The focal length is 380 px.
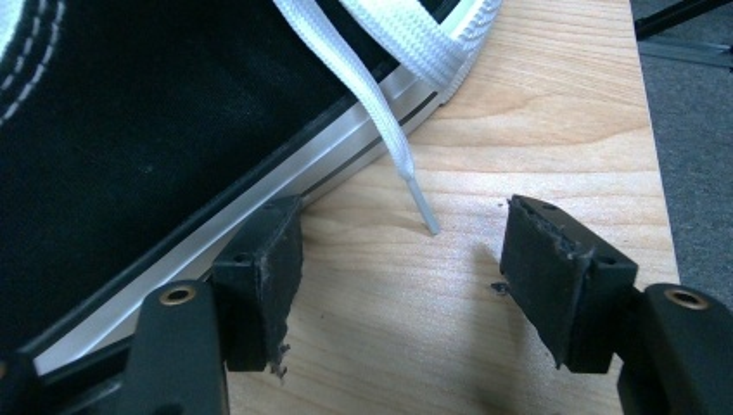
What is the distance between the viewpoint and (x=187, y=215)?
3.37 inches

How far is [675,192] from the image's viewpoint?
81.3cm

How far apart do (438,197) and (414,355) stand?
0.162ft

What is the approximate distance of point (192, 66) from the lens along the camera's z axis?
2.90 inches

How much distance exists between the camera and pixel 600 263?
0.063m

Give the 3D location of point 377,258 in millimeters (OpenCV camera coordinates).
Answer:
(4, 15, 112)

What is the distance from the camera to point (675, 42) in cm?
104.6

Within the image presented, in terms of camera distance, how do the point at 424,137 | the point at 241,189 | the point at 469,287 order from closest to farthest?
the point at 241,189, the point at 469,287, the point at 424,137

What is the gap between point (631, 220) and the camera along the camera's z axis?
11.7 cm

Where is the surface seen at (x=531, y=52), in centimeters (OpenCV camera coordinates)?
(6.9, -6.4, 15.4)

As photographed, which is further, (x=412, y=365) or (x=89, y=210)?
(x=412, y=365)

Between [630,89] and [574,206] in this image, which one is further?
[630,89]

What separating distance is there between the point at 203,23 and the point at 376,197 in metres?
0.069

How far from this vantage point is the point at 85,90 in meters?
0.065

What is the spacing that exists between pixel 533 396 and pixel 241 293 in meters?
0.077

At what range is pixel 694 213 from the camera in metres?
0.788

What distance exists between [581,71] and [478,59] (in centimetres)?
4.1

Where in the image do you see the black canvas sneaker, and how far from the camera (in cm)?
(128, 113), 7.0 cm
